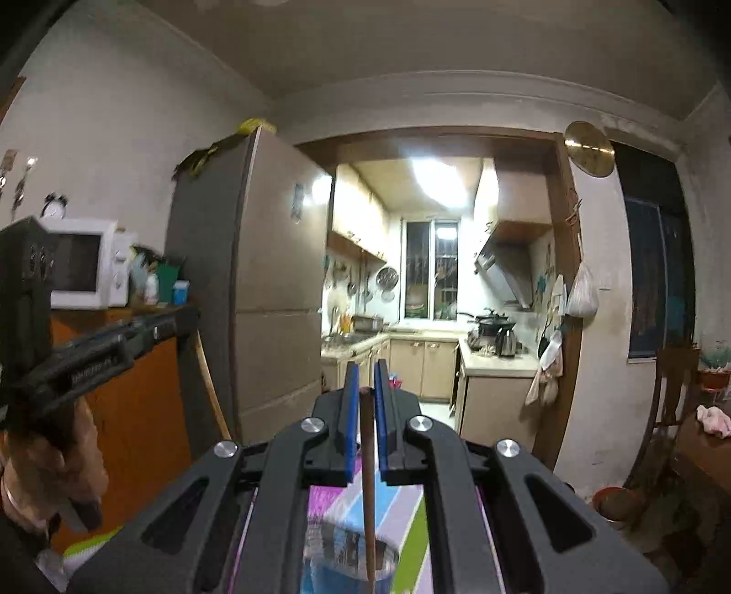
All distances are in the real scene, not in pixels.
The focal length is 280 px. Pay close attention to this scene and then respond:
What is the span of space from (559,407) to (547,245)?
1.05 m

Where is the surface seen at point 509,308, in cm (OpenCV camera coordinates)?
(140.9, 6.3, 253.7)

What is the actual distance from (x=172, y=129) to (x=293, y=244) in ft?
3.17

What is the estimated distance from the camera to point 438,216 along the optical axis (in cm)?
350.3

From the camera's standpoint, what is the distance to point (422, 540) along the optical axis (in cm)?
37.4

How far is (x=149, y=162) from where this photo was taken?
91.1 centimetres

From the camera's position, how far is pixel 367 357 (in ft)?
7.69

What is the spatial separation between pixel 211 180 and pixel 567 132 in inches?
72.56

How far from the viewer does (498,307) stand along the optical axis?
2.97 m

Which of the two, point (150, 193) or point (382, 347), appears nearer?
point (150, 193)

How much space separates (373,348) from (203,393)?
69.11 inches

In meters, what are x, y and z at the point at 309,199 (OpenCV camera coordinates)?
(-0.268, -0.467, 1.204)

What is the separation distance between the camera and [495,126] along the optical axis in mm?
1213

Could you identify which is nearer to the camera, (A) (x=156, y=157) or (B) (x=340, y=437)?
(B) (x=340, y=437)

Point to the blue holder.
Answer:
[338,562]

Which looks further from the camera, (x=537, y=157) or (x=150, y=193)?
(x=537, y=157)

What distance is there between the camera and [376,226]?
3098 millimetres

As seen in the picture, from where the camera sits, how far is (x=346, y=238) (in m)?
2.25
